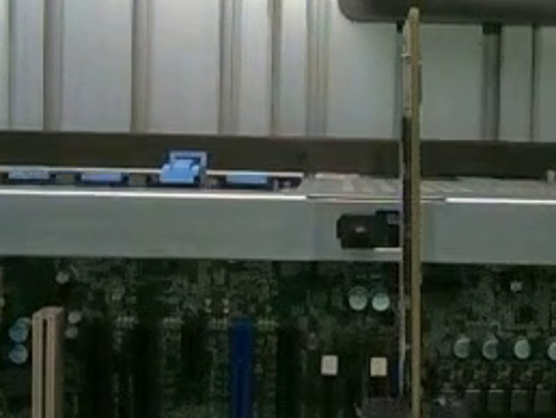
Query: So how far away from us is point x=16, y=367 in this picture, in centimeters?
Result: 38.2 cm
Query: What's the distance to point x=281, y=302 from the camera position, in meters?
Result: 0.376 m
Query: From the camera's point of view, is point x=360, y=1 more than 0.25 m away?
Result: yes
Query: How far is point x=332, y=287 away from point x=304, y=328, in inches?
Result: 0.9 in
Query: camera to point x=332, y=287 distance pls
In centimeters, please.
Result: 37.4 cm
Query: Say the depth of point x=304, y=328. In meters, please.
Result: 0.375 m
